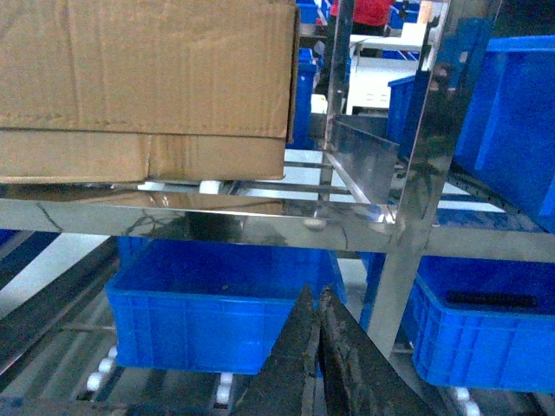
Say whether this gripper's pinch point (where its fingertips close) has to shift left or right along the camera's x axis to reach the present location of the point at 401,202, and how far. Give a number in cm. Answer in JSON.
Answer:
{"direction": "right", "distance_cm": 10.3}

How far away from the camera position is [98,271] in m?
0.959

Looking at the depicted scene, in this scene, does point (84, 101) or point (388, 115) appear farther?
point (388, 115)

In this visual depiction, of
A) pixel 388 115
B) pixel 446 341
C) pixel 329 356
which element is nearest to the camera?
pixel 329 356

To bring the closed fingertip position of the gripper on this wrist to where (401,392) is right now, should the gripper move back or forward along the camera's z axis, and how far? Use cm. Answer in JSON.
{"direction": "back", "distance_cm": 3.9}

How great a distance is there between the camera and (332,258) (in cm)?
74.1

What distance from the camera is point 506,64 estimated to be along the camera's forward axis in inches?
15.93

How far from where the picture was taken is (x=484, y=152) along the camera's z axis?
0.452m

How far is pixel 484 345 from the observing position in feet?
1.957

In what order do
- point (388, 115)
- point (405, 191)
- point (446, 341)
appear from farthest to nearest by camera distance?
1. point (388, 115)
2. point (446, 341)
3. point (405, 191)

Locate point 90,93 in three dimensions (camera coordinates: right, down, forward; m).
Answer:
(-0.185, -0.117, 0.332)

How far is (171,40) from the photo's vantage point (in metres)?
0.337

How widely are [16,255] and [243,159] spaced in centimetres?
62.9

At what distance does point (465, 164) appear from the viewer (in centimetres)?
49.2

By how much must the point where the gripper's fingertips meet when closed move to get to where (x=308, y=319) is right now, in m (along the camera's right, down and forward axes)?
(-0.003, 0.001, -0.021)

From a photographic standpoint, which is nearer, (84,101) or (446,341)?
(84,101)

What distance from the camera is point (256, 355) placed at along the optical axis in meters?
0.623

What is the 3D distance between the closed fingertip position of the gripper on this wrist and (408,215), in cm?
25.8

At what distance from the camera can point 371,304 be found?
15.50 inches

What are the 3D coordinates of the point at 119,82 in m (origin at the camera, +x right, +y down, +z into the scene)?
(-0.160, -0.129, 0.336)

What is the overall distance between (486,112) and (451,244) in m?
0.210

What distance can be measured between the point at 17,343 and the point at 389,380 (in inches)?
34.03

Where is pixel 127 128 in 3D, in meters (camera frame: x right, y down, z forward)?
(-0.158, -0.087, 0.351)

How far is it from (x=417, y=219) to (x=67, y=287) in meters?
0.853

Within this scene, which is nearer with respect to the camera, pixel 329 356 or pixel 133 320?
pixel 329 356

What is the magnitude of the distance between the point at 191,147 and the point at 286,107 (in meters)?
0.115

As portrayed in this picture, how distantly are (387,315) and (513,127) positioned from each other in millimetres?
262
